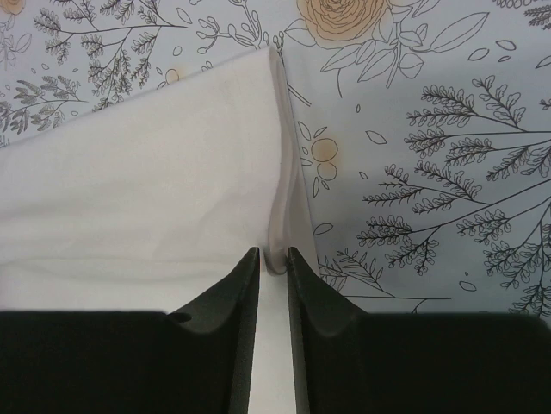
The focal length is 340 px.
- Determine if the white cloth @ (133,206) is positioned left of the end effector.
- yes
- Determine the axial distance between the fingertips and the white cloth @ (133,206). Answer in a sentence.
- Looking down the gripper's axis, the fingertips are behind the white cloth @ (133,206) by 5.4 centimetres.
